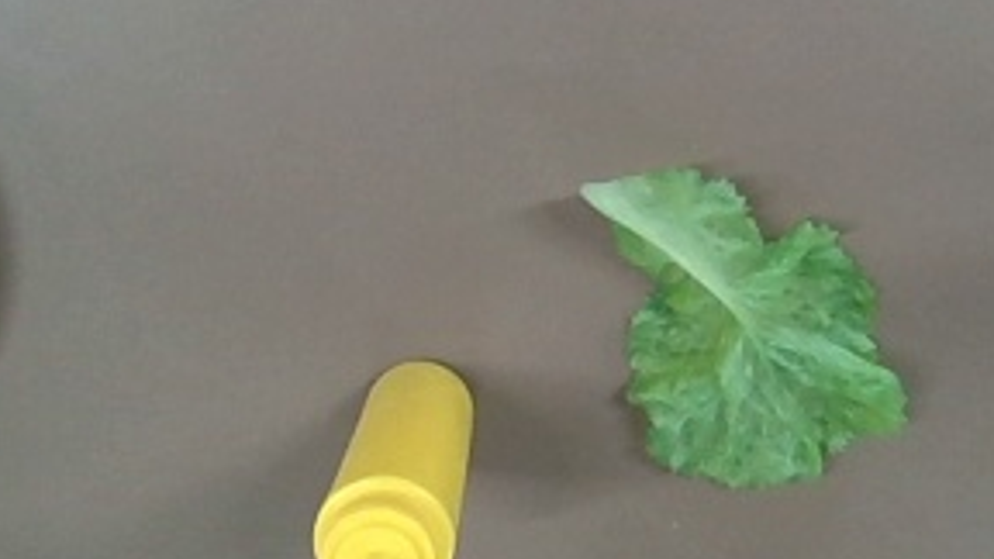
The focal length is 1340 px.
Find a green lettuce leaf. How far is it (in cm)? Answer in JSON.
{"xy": [754, 360], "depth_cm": 56.4}
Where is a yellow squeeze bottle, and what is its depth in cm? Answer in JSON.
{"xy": [384, 533], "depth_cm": 43.9}
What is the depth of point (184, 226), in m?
0.57
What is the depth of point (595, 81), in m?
0.56
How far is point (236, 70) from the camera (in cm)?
56.3
